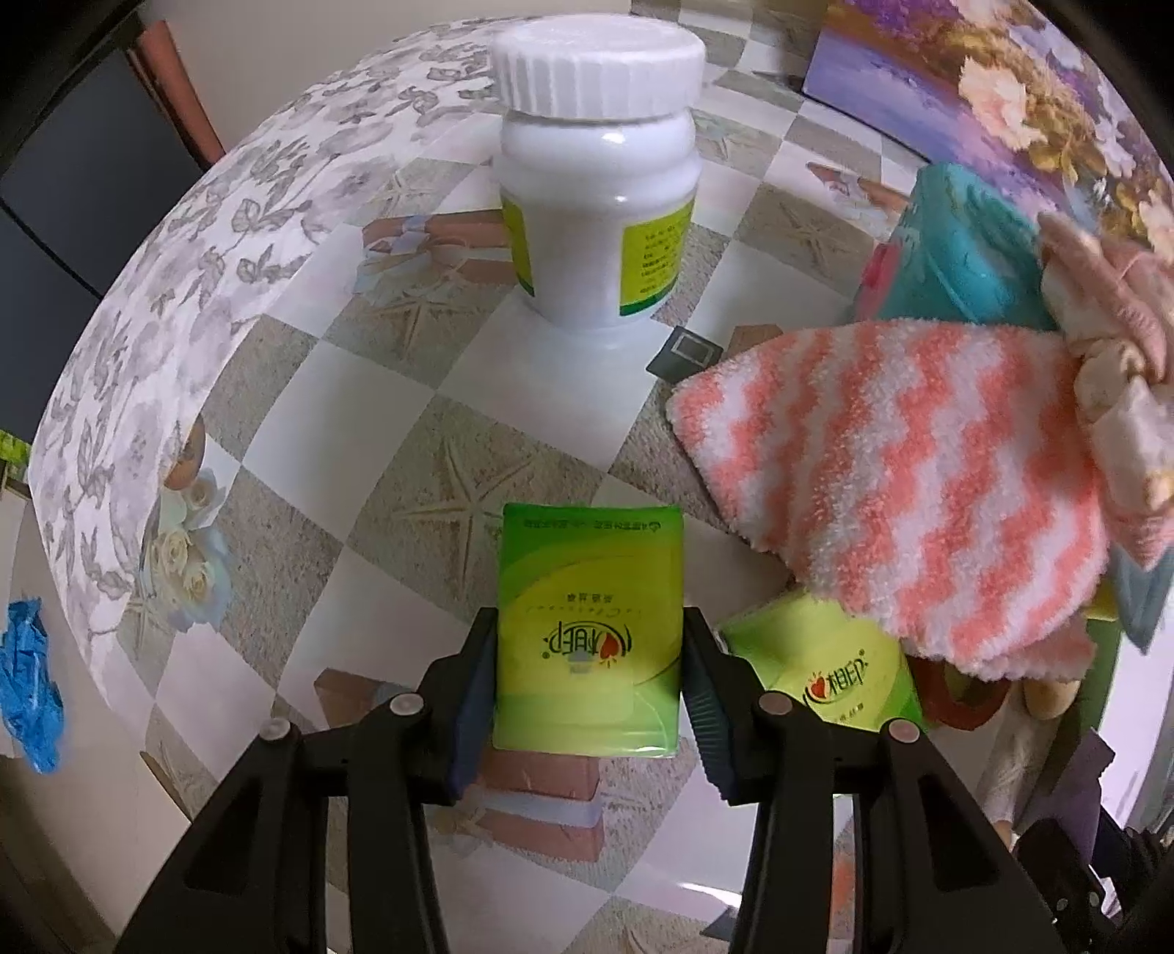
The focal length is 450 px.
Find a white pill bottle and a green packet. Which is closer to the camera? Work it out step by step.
White pill bottle: pixel (596, 166), depth ~ 8.3 cm
Green packet: pixel (593, 581), depth ~ 10.6 cm
Depths: 8.3 < 10.6
Closer: white pill bottle
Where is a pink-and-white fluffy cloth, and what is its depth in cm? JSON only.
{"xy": [915, 468], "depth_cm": 7.9}
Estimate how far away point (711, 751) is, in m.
0.080
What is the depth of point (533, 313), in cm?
15.6
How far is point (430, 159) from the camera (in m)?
0.188
